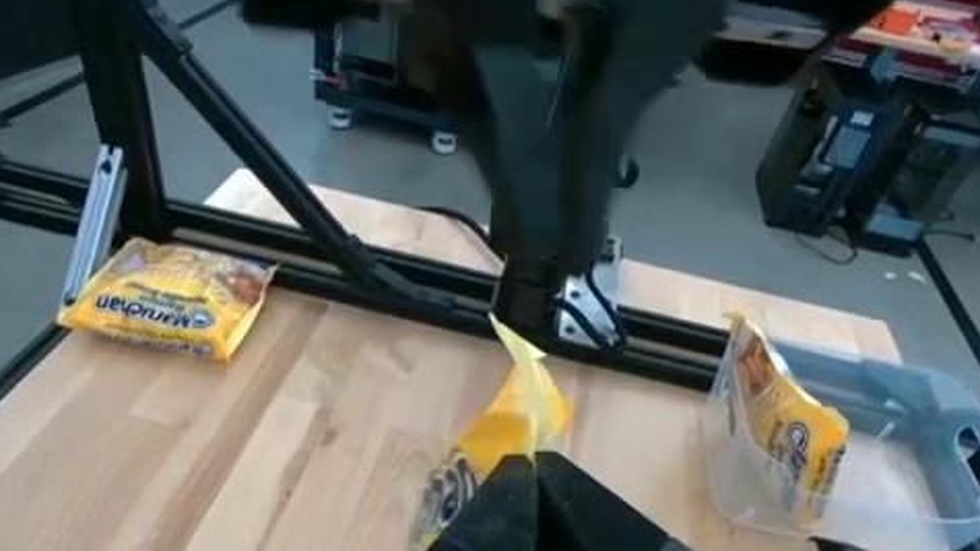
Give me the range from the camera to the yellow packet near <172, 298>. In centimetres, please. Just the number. 54.0
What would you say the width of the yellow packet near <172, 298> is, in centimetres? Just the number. 13.7
